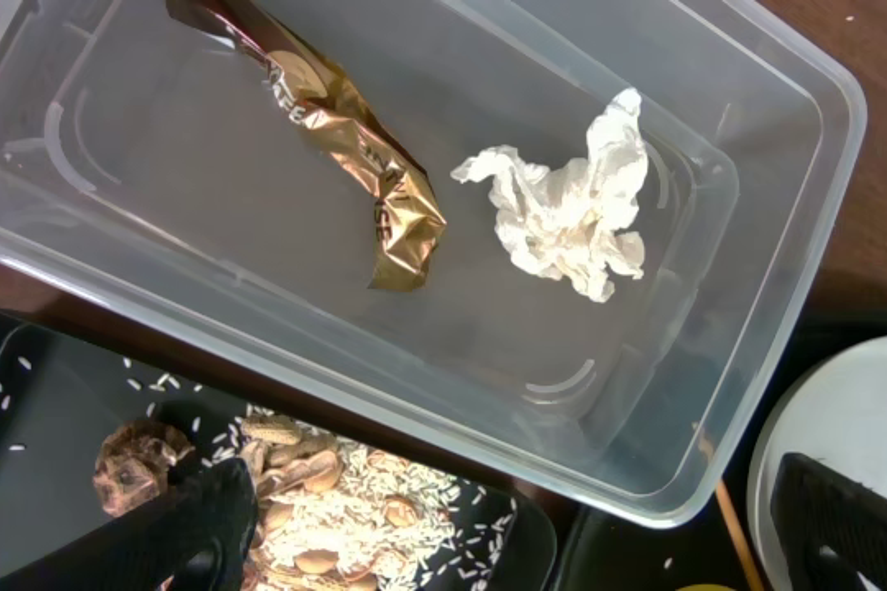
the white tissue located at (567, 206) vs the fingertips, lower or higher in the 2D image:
higher
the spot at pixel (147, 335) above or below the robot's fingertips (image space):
above
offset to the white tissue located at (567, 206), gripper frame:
2.3 cm to the right, then 0.3 cm up, then 16.3 cm forward
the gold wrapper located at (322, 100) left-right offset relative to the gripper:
8.3 cm to the left
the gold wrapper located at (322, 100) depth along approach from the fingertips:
17.1 cm
